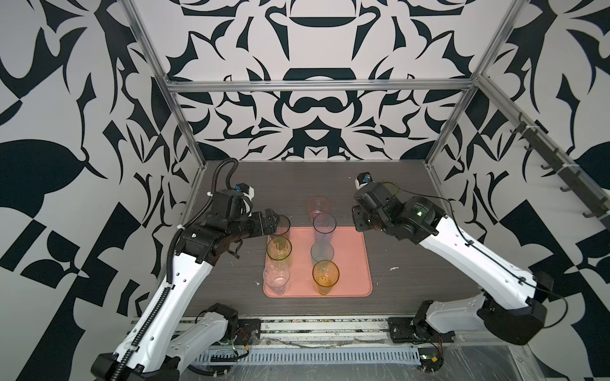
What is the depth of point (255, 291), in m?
0.83
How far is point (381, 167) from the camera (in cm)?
126.0
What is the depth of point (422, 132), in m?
1.17
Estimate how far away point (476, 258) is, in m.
0.42
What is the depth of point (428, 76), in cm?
96.0
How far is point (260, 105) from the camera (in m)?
1.04
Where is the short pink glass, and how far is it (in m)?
(317, 208), 1.037 m
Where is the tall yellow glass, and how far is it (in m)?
(324, 277), 0.854 m
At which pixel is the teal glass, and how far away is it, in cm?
(320, 250), 85.0 cm
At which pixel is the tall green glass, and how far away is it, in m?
(278, 248), 0.872 m
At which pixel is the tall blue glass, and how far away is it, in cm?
(323, 234), 86.2 cm
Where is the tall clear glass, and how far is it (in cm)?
(276, 277), 85.0 cm
